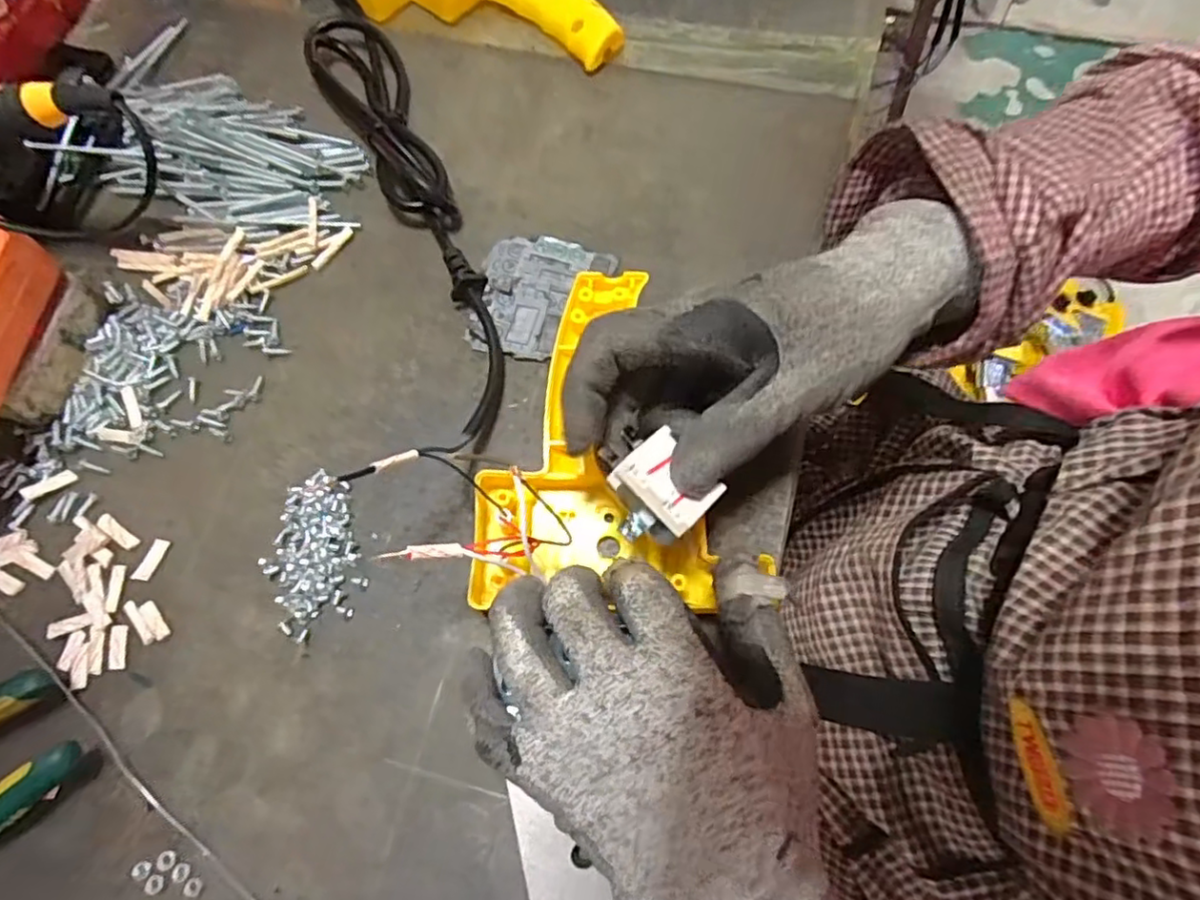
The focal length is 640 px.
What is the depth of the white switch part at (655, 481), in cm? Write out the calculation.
Edges: (607, 476), (726, 489)
Physical size ≈ 4.5 cm
Apparent size = √((726 − 607)² + (489 − 476)²) = 120 px
Depth = focal length × physical size / apparent size = 640 × 4.5 / 120 = 24.0 cm
